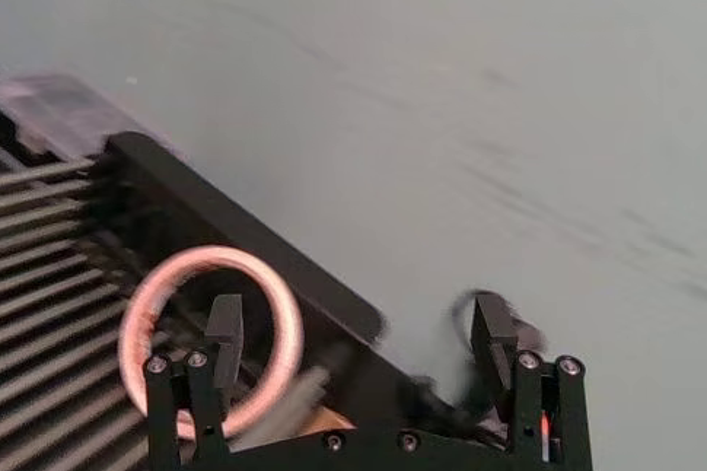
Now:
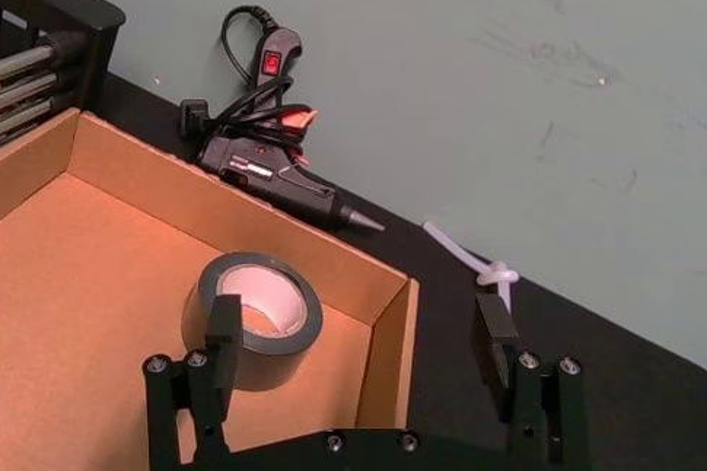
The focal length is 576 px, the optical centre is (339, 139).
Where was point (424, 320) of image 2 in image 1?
out of view
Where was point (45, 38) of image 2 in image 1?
[320, 357]
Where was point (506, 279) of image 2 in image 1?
out of view
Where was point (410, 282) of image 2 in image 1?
out of view
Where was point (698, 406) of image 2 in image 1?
out of view
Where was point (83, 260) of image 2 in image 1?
out of view
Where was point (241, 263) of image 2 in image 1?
out of view
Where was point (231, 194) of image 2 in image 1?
out of view
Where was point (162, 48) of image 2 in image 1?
[392, 313]
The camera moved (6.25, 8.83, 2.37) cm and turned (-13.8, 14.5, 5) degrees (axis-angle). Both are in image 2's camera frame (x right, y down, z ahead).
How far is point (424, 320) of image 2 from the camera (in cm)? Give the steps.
Match in image 1: out of view, so can't triangulate
Depth by eye ≈ 33.7 cm
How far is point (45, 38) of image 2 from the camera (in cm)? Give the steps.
Match in image 1: (320, 357)
Lens distortion: small
Without the rotation = (320, 357) rotated by (13.8, -14.5, -5) degrees = (188, 221)
Shift in y = 221 - 38 = 183 px
Pixels from centre = 221 - 139 = 82 px
Depth = (focal length × move down - pixels from centre × move ahead) / shift = (576 × 8.83 - 82 × 2.37) / 183 = (5086.08 - 194.34) / 183 = 4891.74 / 183 = 26.7 cm
